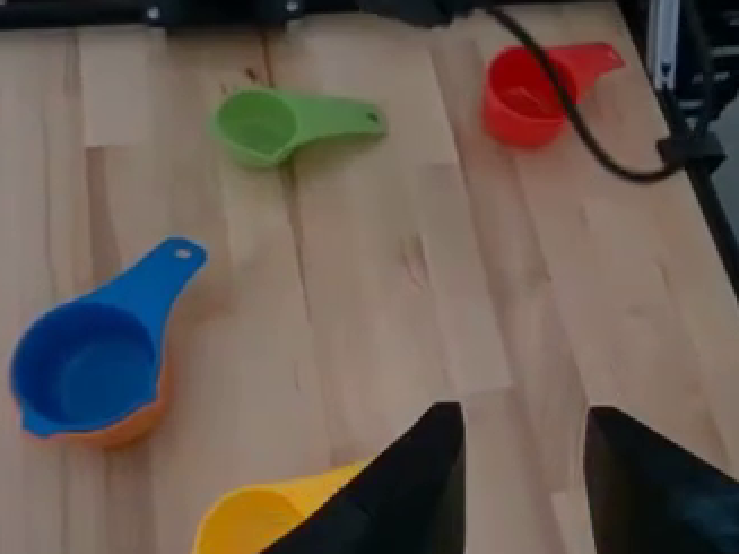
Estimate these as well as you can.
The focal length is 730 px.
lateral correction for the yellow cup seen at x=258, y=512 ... Left.
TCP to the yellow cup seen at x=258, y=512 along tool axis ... 276mm.
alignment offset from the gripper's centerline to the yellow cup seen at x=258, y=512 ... 140mm to the left; 204mm down.
